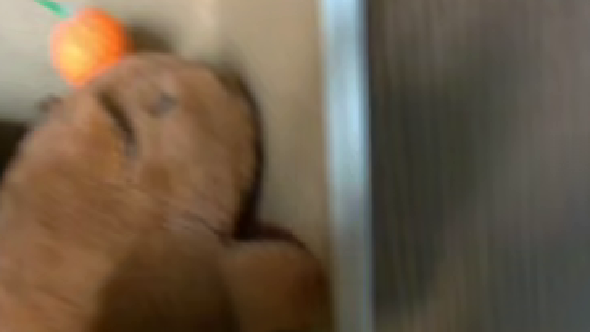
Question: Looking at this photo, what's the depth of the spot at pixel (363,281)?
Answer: Somewhere near 0.109 m.

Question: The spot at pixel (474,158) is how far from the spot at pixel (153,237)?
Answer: The distance is about 0.166 m.

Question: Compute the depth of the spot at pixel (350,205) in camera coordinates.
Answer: Roughly 0.106 m.

